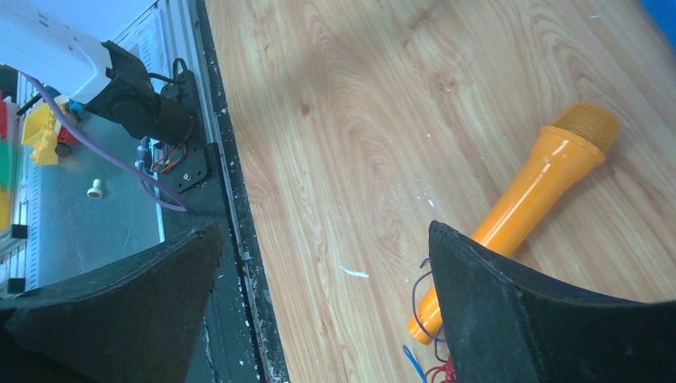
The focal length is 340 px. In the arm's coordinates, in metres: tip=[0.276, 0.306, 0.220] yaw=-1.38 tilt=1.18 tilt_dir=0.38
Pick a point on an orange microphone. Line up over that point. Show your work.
Orange microphone: at (573, 143)
Going straight down, the gripper lands at: (420, 258)
Gap right in the picture: about 0.129 m
Gap up in the picture: about 0.076 m
Picture right, in the arm's axes = (cos(yaw), sin(yaw)) = (cos(-1.38), sin(-1.38)) = (0.190, -0.982)
Picture up, in the arm's axes = (-sin(yaw), cos(yaw)) = (0.982, 0.190)
Move = gap right * picture right + gap up * picture up = 0.129 * (0.190, -0.982) + 0.076 * (0.982, 0.190) = (0.099, -0.112) m
Goal = tip + move = (0.276, 0.306) + (0.099, -0.112) = (0.375, 0.194) m
Distance to move = sqrt(0.099^2 + (-0.112)^2) = 0.149 m
Lined up already (within 0.02 m)? 0.149 >= 0.02, so no
